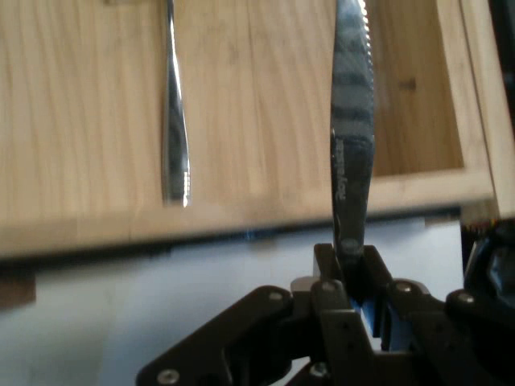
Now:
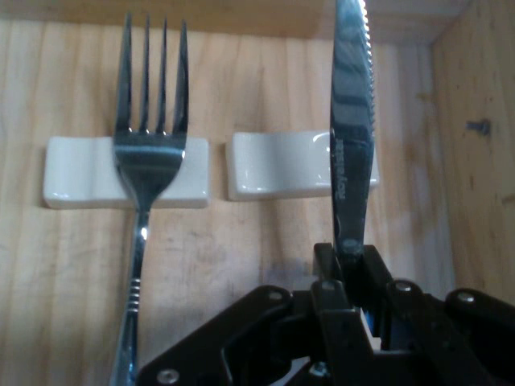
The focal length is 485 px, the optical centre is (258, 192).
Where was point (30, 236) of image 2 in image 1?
[101, 27]
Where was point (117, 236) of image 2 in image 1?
[155, 23]
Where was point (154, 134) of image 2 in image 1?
out of view
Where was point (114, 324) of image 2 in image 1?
[162, 74]
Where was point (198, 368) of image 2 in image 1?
on the gripper
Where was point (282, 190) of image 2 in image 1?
out of view
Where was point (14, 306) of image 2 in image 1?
[100, 68]
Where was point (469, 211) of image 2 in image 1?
out of view
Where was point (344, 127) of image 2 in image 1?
moved
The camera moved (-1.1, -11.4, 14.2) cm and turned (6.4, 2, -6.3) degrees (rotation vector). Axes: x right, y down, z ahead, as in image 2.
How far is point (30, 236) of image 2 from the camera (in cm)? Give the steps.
Match in image 1: (101, 27)
Lens distortion: small
Without the rotation = (101, 27) rotated by (-6.4, -2, 6.3) degrees = (103, 67)
Shift in y = 67 - 236 = -169 px
Pixels from centre = 67 - 192 = -125 px
Depth = (focal length × move down - pixels from centre × move ahead) / shift = (485 × (-11.4) - (-125) × 14.2) / (-169) = (-5529 - (-1775)) / (-169) = -3754 / (-169) = 22.2 cm
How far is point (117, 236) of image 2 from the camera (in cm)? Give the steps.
Match in image 1: (155, 23)
Lens distortion: small
Without the rotation = (155, 23) rotated by (-6.4, -2, 6.3) degrees = (157, 70)
Shift in y = 70 - 236 = -166 px
Pixels from centre = 70 - 192 = -122 px
Depth = (focal length × move down - pixels from centre × move ahead) / shift = (485 × (-11.4) - (-122) × 14.2) / (-166) = (-5529 - (-1732.4)) / (-166) = -3796.6 / (-166) = 22.9 cm
